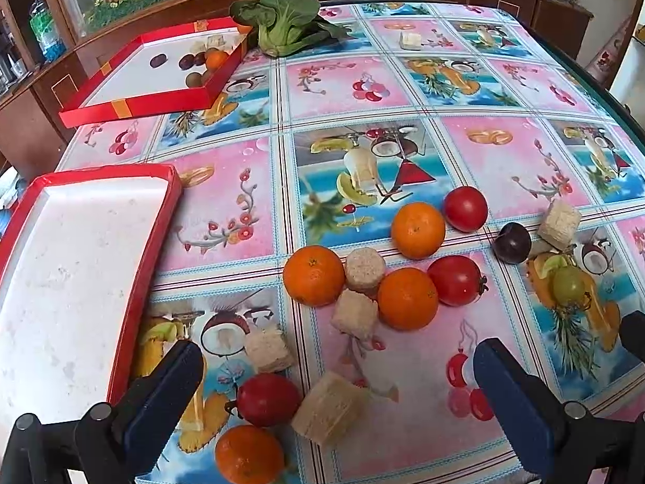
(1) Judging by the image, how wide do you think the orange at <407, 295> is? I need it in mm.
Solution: about 33 mm
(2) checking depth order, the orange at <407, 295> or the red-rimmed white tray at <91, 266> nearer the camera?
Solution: the orange
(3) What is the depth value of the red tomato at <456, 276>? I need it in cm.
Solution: about 17.6 cm
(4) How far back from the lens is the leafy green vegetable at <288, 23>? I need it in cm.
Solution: about 34.3 cm
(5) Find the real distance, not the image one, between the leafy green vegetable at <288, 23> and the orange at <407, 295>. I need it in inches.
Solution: about 14.8 in
